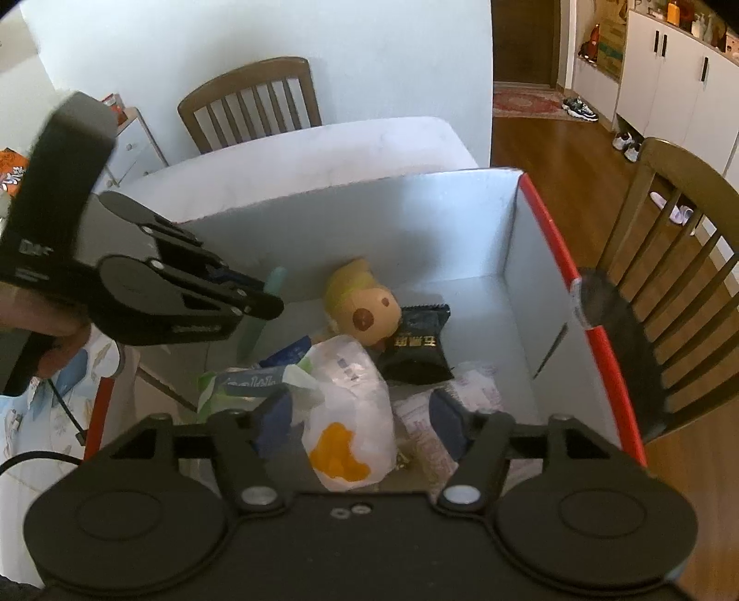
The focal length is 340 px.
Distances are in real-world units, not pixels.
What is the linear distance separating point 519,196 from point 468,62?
1059mm

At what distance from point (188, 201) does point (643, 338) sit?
34.36 inches

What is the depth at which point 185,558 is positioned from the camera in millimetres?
37

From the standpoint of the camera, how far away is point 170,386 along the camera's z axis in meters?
0.232

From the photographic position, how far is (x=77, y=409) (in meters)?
0.287

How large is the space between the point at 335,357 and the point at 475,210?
0.509 ft

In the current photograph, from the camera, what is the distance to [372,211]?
0.760 ft

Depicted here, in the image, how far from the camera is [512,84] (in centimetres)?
211.8

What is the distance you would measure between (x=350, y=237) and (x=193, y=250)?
113 mm

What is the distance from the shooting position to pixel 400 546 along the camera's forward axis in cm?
4.5

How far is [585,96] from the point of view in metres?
1.818

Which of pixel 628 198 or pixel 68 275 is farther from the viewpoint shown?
pixel 628 198

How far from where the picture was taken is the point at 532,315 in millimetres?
218

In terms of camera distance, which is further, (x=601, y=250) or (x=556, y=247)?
(x=601, y=250)

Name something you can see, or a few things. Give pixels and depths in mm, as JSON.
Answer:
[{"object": "white plastic bag", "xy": [351, 412], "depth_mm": 135}]

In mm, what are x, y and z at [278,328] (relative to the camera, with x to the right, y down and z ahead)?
(-73, 10, 293)

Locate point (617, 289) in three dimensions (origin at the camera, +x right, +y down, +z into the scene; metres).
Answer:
(0.562, -0.060, 0.603)

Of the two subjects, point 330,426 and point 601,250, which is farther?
point 601,250
